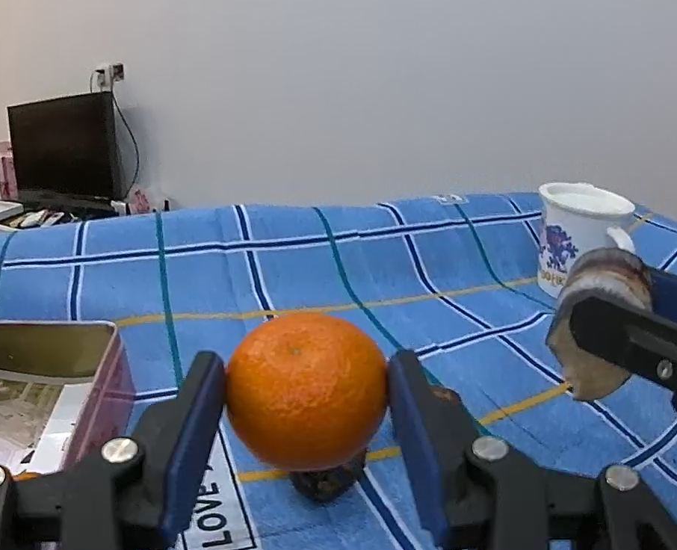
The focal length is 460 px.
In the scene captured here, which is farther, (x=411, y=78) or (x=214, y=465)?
(x=411, y=78)

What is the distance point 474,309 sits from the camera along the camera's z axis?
38.1 centimetres

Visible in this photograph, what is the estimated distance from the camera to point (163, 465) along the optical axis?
0.07 meters

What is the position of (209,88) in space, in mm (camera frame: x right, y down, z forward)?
(-453, -661, 1480)

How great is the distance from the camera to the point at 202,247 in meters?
0.39

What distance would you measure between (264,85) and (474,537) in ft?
5.03

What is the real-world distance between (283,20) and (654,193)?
129.9 centimetres

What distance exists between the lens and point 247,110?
1469 millimetres

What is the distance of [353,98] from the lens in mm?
1344

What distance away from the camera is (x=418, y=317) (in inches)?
14.43

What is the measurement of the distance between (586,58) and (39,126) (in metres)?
2.14

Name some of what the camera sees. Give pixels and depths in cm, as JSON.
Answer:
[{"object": "small dark fruit", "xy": [326, 483], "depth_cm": 19.1}, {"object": "open pink tin", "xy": [102, 334], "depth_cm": 25.2}, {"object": "chunk", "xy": [596, 378], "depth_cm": 14.0}]

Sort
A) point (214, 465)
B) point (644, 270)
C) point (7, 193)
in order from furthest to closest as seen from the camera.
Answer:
1. point (7, 193)
2. point (214, 465)
3. point (644, 270)

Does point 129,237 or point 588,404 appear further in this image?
point 129,237

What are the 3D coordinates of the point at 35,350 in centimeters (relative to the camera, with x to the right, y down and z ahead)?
(-19.8, 5.3, 25.1)

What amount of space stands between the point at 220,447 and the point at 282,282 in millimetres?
185

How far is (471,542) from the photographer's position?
6.8cm

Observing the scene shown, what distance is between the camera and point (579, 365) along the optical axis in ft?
0.47
